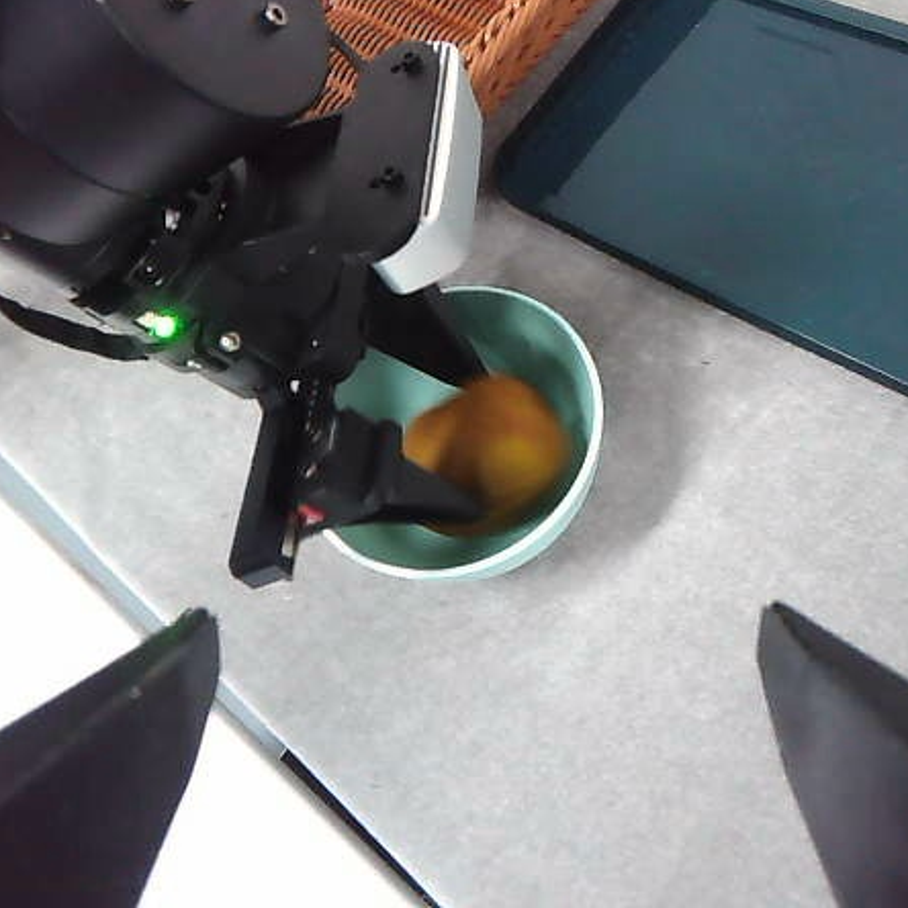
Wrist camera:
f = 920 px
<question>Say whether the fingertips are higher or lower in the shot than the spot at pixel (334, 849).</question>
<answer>Higher.</answer>
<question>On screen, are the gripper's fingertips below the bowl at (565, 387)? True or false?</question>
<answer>True.</answer>
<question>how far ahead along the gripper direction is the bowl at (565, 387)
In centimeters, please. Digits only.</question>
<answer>24.0</answer>
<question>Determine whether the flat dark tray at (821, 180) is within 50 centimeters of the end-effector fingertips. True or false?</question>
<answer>True.</answer>
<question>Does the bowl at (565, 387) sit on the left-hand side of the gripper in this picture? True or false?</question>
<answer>False.</answer>
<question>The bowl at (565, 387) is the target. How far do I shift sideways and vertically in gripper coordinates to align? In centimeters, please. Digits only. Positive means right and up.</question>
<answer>[3.0, -5.0]</answer>
